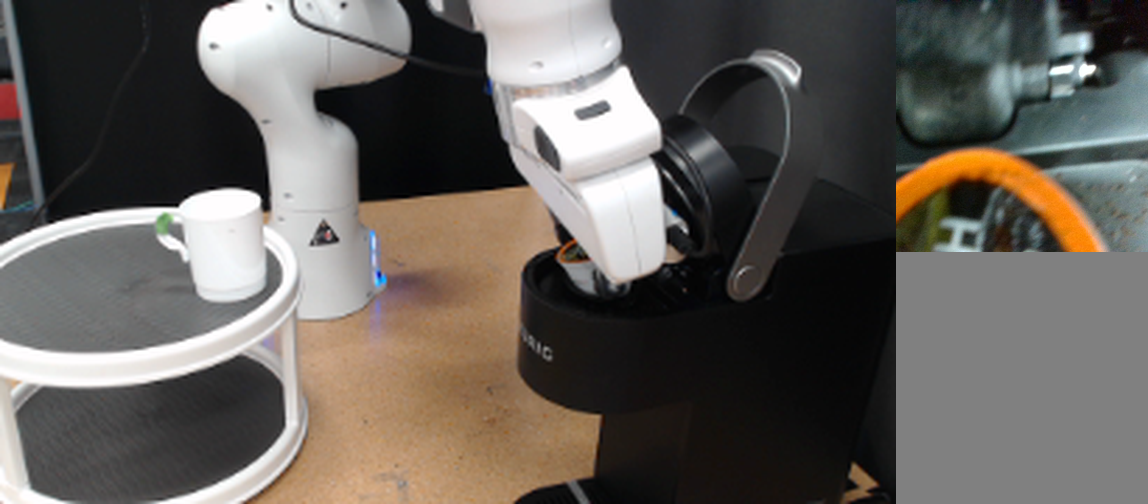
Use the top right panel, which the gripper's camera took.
Operator: Compute the depth of the spot at (x=1019, y=138) in camera coordinates.
Options: 23 mm | 64 mm | 105 mm | 38 mm
Robot: 64 mm
Operator: Does the spot at (x=977, y=43) lie farther from the camera than the spot at (x=1130, y=61)?
Options: No | Yes
Robot: No
Operator: What distance is the spot at (x=935, y=120) from the camera at?
Options: 60 mm | 99 mm
Robot: 60 mm
Operator: Estimate the camera's range to the spot at (x=924, y=75).
Options: 90 mm | 58 mm
Robot: 58 mm
Operator: How far are the spot at (x=1019, y=138) and the spot at (x=1147, y=243) from each other?
Options: 115 mm | 51 mm | 34 mm | 77 mm
Robot: 34 mm
Operator: Length of the straight line joining the spot at (x=924, y=75) and the spot at (x=897, y=128)?
Robot: 13 mm
